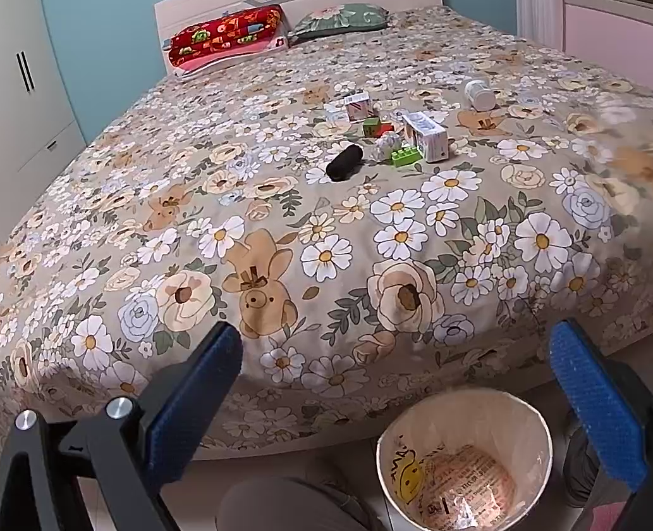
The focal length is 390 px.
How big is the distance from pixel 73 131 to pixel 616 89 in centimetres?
313.5

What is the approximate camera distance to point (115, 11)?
6.244 ft

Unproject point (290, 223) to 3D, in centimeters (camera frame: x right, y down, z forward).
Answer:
(-5.1, -5.8, 54.6)

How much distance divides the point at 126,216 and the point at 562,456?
3.378 ft

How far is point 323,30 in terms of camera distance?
177.9 cm

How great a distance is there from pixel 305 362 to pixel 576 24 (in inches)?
88.83

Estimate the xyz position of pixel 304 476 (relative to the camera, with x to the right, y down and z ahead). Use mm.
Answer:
(-69, 478, 789)

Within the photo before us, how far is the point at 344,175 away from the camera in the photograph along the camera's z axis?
2.012 ft

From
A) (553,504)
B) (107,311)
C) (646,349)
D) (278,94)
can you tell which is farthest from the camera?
(278,94)

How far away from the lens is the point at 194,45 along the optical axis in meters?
1.704

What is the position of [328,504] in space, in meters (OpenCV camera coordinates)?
(-0.010, 0.263, 0.370)

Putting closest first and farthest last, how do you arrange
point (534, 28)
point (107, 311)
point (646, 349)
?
point (107, 311) < point (646, 349) < point (534, 28)

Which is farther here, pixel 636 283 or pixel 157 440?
pixel 636 283

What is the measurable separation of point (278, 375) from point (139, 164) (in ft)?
2.568

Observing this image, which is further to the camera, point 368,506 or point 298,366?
point 368,506

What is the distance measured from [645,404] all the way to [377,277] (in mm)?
383

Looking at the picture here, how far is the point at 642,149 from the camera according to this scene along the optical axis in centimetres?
48.0

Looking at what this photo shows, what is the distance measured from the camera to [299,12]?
6.545 ft

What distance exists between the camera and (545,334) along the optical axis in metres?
0.484

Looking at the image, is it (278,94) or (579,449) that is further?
(278,94)

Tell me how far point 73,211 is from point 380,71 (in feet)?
3.192

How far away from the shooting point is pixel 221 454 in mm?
619

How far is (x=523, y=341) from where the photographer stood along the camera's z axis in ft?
1.588
